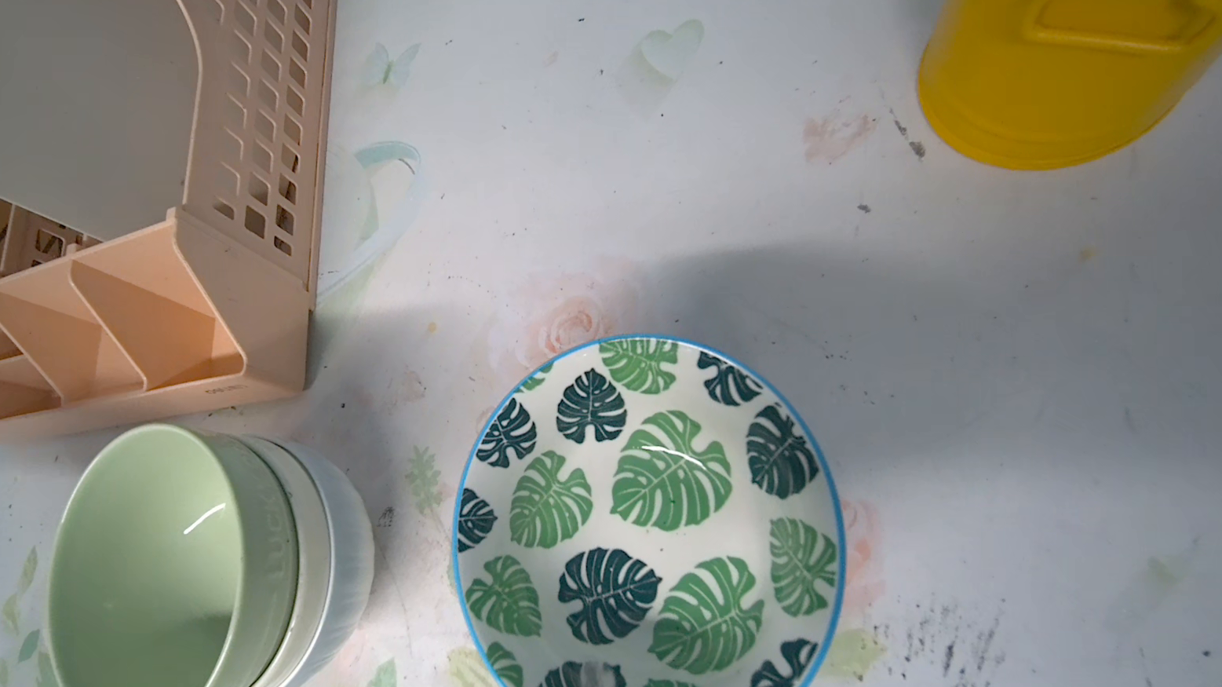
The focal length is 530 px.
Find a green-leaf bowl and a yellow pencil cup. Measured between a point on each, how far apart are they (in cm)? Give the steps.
Green-leaf bowl: pixel (649, 540), depth ~ 21.3 cm
Yellow pencil cup: pixel (1048, 50), depth ~ 17.9 cm
Gap in the image plane ~ 20.7 cm
Depth gap = 21.3 - 17.9 = 3.4 cm
Straight-line distance = sqrt(gap in the image plane**2 + depth gap**2) = sqrt(20.7**2 + 3.4**2) = 21.0 cm
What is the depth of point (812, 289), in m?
0.246
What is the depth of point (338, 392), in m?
0.332
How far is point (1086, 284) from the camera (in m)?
0.210
